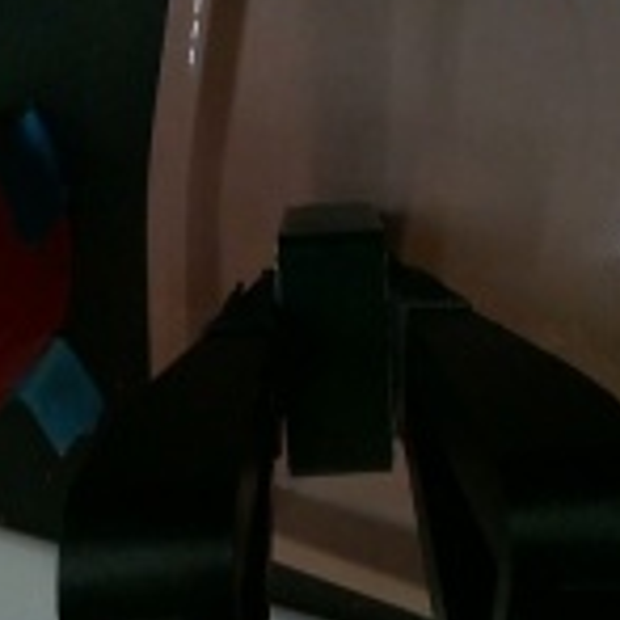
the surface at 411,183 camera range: 7 inches.
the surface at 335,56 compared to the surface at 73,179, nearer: The surface at 335,56.
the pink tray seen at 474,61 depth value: 6 inches.
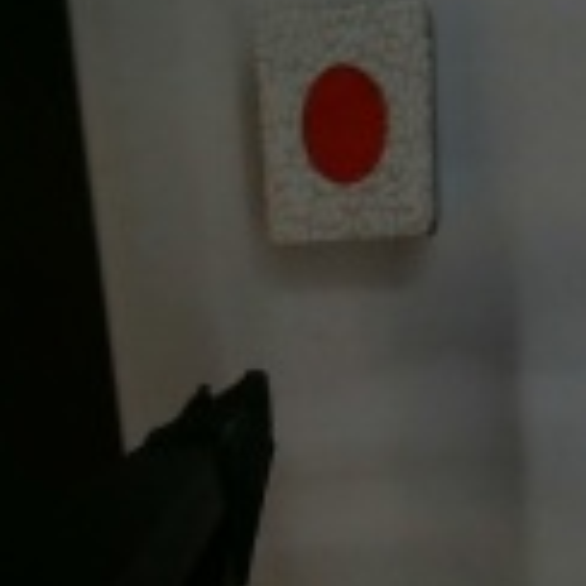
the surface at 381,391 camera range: 7 inches.
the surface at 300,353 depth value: 7 inches.
